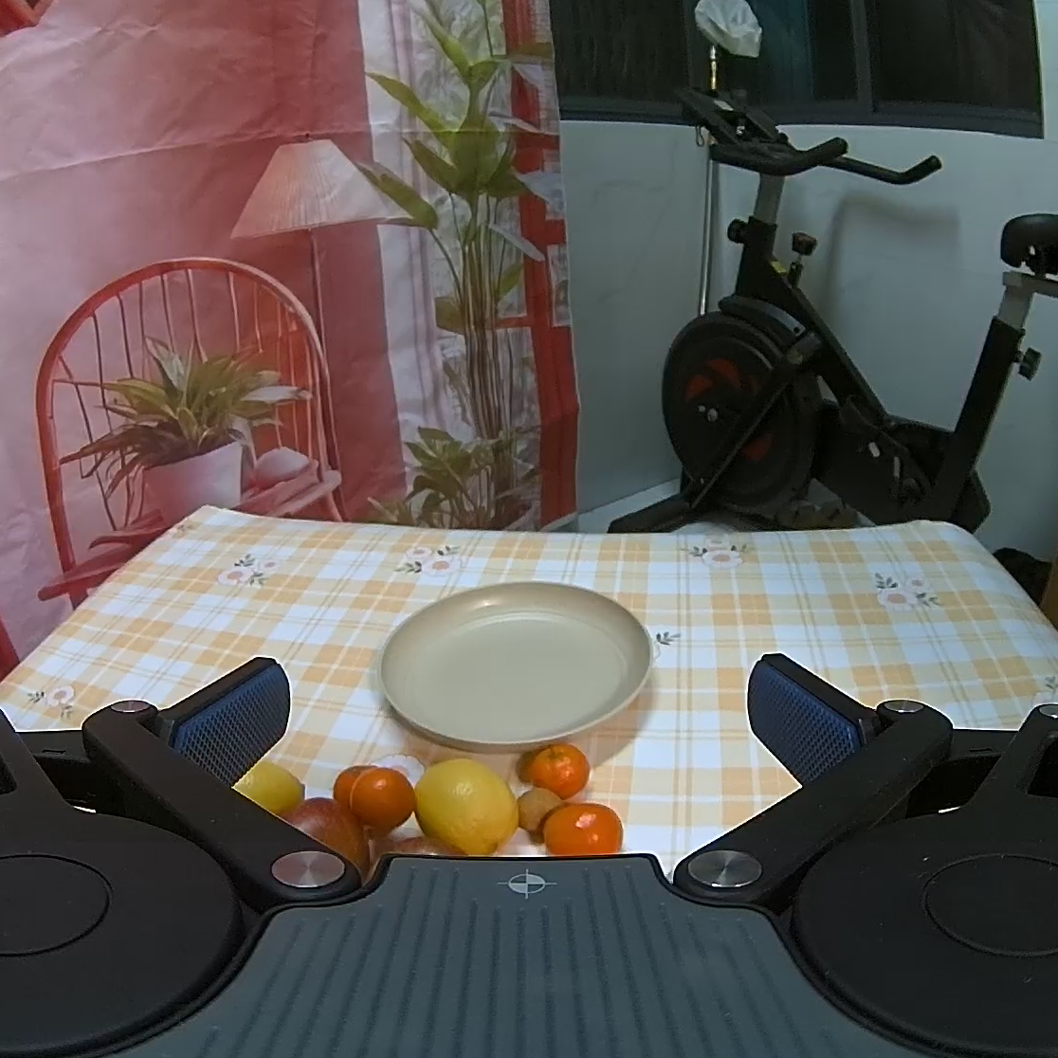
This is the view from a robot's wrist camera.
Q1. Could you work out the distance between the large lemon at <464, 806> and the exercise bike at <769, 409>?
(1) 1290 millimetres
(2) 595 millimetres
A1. 1

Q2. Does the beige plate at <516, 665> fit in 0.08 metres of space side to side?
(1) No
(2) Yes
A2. 1

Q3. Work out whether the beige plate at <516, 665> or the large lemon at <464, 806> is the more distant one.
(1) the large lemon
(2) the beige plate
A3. 2

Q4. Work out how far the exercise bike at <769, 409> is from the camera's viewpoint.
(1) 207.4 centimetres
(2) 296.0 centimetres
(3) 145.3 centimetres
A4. 3

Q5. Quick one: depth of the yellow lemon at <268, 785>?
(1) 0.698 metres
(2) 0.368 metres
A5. 2

